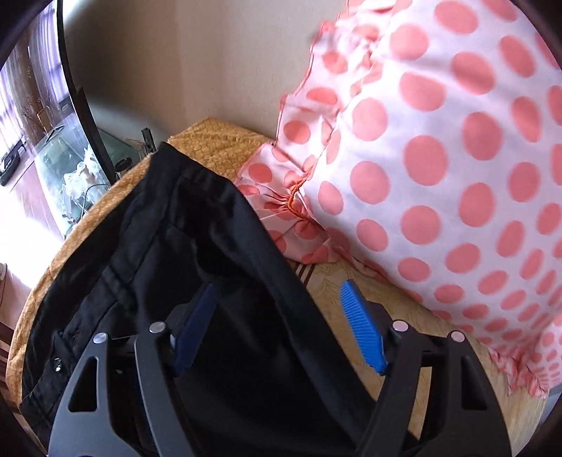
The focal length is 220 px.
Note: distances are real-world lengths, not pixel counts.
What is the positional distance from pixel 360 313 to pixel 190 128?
35.5 centimetres

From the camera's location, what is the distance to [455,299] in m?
0.13

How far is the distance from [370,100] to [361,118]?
0.047 feet

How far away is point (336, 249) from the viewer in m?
0.20

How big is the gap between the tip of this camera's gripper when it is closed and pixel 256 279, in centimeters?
3.6

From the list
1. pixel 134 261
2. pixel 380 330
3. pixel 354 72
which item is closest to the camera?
pixel 380 330

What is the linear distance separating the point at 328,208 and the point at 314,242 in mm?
46

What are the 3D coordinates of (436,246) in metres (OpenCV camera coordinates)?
(0.108, 0.011, 0.122)

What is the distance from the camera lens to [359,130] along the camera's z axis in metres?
0.12

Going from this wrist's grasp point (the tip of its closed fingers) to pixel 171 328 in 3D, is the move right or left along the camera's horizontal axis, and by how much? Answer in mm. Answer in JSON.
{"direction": "left", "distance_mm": 41}

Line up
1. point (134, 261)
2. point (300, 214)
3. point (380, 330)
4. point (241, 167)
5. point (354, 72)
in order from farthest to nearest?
1. point (241, 167)
2. point (300, 214)
3. point (134, 261)
4. point (354, 72)
5. point (380, 330)

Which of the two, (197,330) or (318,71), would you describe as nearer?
(197,330)

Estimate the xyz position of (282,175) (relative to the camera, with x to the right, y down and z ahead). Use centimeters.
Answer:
(0.2, -5.7, 22.3)

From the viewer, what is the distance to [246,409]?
4.07 inches

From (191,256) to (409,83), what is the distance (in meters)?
0.20

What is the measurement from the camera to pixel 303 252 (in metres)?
0.20

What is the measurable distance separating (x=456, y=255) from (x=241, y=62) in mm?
335

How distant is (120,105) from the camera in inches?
17.77

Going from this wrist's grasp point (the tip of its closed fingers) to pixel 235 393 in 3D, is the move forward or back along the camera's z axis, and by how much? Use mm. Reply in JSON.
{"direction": "back", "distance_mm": 22}

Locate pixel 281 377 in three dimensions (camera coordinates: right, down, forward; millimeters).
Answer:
(1, 102, 124)

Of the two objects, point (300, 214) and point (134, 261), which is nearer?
point (134, 261)

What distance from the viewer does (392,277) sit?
0.535ft

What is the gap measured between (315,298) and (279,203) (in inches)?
4.02

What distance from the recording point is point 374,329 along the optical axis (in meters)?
0.07

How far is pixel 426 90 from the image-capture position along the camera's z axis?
83 millimetres

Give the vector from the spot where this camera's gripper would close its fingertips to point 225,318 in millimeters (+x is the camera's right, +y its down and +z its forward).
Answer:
(-40, 30, 14)

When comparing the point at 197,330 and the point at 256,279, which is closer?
the point at 197,330
